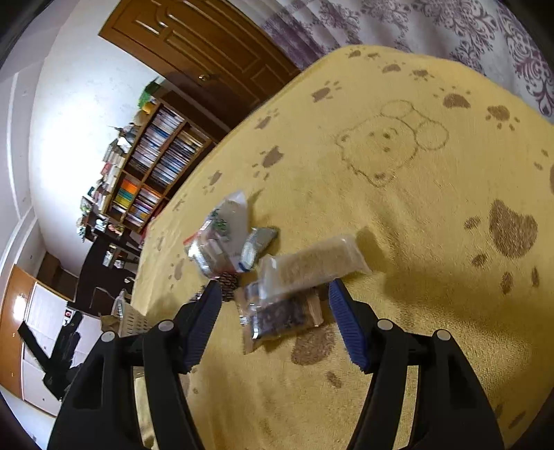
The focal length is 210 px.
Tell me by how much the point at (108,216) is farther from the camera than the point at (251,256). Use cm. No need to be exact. approx. 177 centimeters
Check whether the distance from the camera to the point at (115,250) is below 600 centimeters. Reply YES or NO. YES
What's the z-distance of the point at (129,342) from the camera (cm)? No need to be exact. approx. 6 centimeters
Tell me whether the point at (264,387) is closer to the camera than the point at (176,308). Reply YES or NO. YES
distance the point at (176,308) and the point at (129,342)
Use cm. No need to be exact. approx. 26 centimeters
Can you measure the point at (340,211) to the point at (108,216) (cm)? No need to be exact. approx. 273 centimeters
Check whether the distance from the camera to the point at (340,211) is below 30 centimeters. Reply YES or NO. YES
